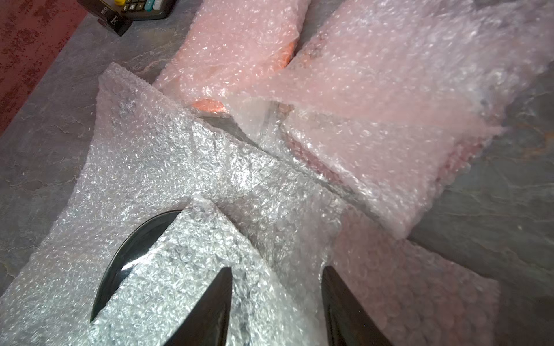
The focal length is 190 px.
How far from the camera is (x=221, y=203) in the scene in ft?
0.587

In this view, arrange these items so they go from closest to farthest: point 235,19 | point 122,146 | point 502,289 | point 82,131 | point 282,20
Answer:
point 502,289, point 282,20, point 235,19, point 122,146, point 82,131

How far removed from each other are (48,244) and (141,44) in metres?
0.307

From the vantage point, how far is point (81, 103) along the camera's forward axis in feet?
1.081

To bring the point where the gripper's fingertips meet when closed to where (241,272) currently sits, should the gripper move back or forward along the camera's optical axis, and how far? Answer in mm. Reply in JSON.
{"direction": "forward", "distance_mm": 45}

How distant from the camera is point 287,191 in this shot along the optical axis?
0.518 feet

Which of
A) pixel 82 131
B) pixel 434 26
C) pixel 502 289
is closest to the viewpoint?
pixel 502 289

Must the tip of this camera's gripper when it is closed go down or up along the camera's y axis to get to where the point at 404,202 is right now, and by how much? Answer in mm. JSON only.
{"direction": "up", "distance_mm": 32}

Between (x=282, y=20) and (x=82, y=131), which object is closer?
(x=282, y=20)

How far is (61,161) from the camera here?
0.964 ft

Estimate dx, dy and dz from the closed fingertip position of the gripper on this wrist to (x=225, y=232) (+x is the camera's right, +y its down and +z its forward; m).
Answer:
(-0.037, -0.006, 0.053)

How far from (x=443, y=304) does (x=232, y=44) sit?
26.5cm

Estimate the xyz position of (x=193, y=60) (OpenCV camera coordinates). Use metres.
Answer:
(-0.086, -0.110, 0.210)

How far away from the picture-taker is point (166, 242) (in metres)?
0.150

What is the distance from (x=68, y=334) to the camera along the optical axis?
0.195 metres

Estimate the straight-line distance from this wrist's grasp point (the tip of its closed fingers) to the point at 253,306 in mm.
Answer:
55

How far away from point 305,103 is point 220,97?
3.28 inches

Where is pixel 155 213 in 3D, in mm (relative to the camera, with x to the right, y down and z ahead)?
(-127, 44, 209)

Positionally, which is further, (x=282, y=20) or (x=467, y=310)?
(x=282, y=20)

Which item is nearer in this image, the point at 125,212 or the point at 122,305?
the point at 122,305

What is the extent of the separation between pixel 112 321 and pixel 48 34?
2.165 feet

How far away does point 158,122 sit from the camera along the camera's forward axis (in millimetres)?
210

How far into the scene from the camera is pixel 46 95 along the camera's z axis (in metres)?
0.376

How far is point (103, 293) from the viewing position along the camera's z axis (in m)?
0.174

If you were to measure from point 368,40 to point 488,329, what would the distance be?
20.0cm

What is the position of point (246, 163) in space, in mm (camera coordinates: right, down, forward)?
(-24, -5, 176)

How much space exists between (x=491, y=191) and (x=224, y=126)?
0.760ft
